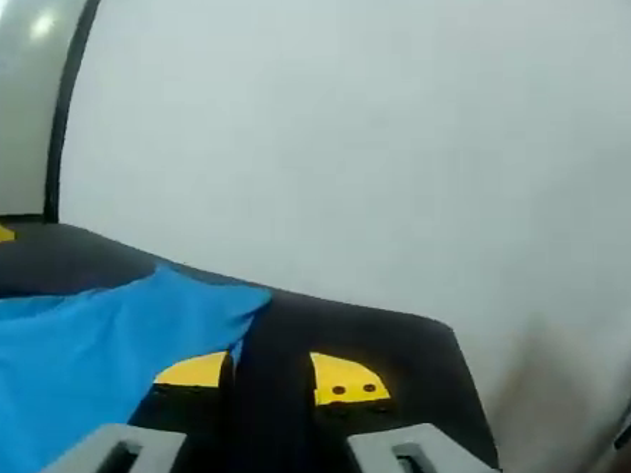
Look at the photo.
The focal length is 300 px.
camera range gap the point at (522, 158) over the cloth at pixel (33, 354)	28 cm
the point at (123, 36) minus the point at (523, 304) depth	17 cm
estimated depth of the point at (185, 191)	66 cm
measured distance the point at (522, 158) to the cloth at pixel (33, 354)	80 cm
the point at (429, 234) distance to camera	54 cm
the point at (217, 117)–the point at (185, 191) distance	19 cm
